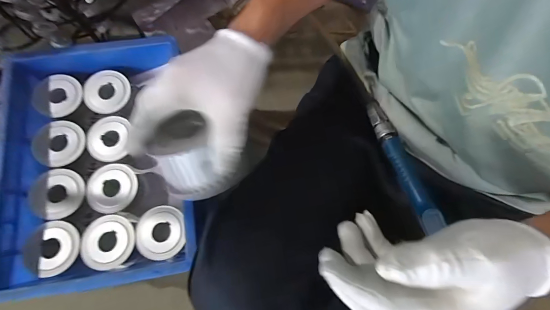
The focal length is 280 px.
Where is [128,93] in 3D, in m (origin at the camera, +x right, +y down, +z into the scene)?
(-0.279, -0.118, 0.536)

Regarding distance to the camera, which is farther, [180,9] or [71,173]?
[180,9]

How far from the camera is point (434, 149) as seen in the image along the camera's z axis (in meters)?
0.34

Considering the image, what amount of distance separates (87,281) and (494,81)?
20.61 inches

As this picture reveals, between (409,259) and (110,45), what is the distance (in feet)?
1.84

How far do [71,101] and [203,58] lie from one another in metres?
0.41

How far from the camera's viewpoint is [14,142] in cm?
46.6

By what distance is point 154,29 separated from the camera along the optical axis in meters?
0.83

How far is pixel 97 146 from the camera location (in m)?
0.50

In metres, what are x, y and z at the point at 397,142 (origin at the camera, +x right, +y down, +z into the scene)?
(0.151, -0.015, 0.344)

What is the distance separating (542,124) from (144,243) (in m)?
0.51

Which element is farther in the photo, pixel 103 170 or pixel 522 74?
pixel 103 170

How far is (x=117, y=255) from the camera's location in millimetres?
446

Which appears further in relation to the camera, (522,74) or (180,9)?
(180,9)

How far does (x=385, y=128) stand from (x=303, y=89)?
54.0 centimetres

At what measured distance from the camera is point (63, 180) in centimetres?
47.5

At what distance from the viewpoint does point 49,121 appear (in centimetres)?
50.6

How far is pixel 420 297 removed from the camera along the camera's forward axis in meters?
0.18

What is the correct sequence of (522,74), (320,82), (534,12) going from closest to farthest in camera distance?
(534,12)
(522,74)
(320,82)

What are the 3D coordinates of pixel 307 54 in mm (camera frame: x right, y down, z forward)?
(97, -296, 828)

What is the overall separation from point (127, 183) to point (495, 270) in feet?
1.65

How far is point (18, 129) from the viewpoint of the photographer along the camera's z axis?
476 mm

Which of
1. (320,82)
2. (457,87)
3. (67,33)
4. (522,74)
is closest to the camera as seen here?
(522,74)
